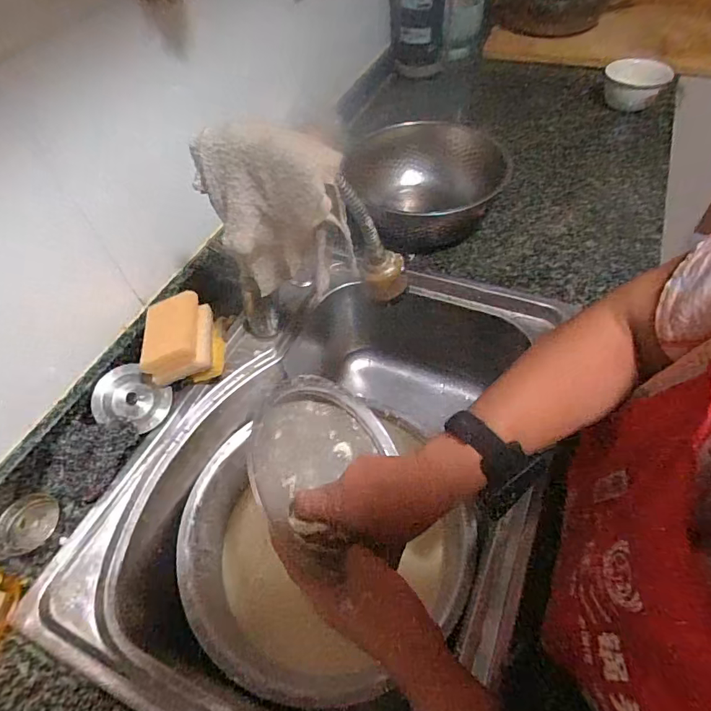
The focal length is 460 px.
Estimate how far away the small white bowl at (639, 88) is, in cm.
85.1
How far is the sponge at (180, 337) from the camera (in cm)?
53.9
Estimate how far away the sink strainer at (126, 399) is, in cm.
53.4
